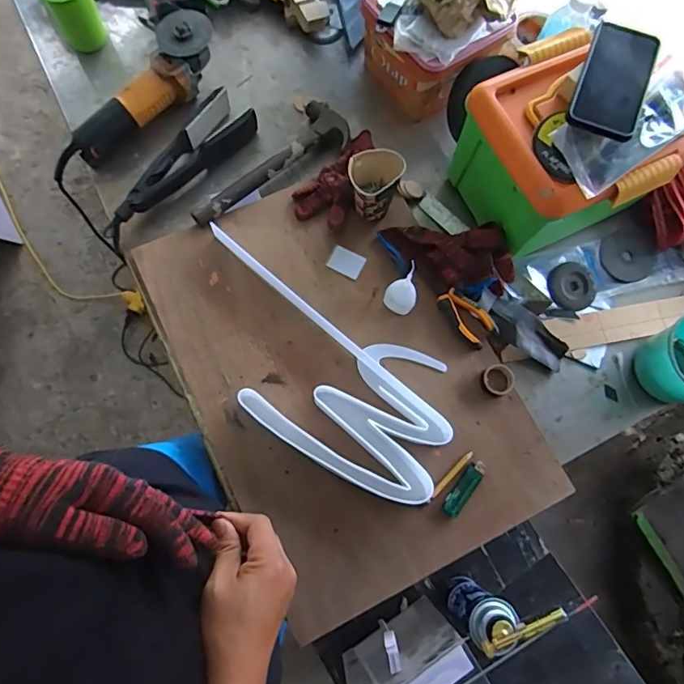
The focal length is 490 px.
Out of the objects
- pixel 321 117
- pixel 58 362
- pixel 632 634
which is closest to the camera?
pixel 321 117

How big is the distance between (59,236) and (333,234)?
116.5cm

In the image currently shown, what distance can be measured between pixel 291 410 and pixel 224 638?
32.9cm

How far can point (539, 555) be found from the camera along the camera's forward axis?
82.0 cm

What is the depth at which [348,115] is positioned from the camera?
85.6cm

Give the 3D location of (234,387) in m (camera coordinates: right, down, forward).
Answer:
(-0.151, 0.064, 0.685)

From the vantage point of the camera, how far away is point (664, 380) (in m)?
0.679

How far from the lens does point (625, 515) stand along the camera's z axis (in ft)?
4.309

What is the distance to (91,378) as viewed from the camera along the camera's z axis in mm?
1409

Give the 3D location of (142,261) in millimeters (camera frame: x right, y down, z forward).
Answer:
(-302, -122, 736)

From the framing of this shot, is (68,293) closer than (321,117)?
No

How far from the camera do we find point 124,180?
0.805 m

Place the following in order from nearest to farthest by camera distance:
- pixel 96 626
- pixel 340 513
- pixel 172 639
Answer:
1. pixel 96 626
2. pixel 172 639
3. pixel 340 513

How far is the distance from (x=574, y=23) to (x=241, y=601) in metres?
0.825

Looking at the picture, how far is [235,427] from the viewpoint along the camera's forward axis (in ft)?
2.224

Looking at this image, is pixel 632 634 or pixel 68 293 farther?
pixel 68 293

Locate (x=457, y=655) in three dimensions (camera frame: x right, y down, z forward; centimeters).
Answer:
(13.8, 37.4, 58.3)

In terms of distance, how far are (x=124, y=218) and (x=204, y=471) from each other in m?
0.395

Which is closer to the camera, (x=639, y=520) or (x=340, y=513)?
(x=340, y=513)

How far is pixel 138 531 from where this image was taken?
35.2 cm

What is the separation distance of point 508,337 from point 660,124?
319mm

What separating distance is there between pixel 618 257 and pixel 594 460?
885 mm

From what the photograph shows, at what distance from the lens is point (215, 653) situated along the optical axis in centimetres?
37.9
